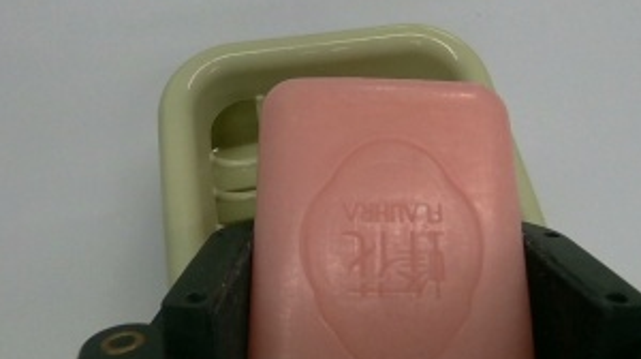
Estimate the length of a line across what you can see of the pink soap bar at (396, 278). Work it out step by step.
True size ~ 4.5 cm
Edges: (253, 278), (524, 278)
Apparent size = 524 - 253 = 271 px
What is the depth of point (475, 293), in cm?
7.3
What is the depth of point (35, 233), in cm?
13.0
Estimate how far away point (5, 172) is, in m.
0.136
